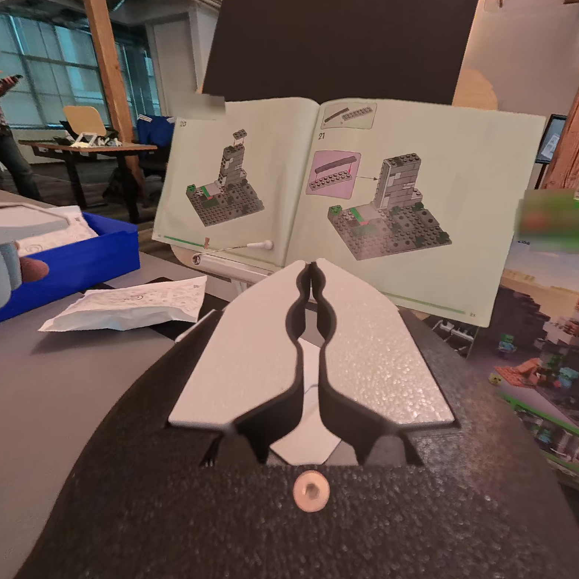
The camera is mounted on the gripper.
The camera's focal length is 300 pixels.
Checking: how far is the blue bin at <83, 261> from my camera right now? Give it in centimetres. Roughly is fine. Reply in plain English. The depth of the blue bin at <83, 261> is 62 cm.
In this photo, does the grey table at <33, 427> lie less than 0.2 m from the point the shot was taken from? No.
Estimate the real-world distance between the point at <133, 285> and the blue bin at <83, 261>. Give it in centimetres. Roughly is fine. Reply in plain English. A straight line from the point at <133, 285> to the blue bin at <83, 261> would be 10 cm long.
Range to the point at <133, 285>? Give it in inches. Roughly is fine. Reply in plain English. In this image, the depth of the point at <133, 285> is roughly 25 in.
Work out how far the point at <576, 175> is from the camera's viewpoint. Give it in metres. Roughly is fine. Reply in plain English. From where the picture was taken, the point at <576, 175> is about 1.77 m away.
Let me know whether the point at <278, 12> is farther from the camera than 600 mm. No.
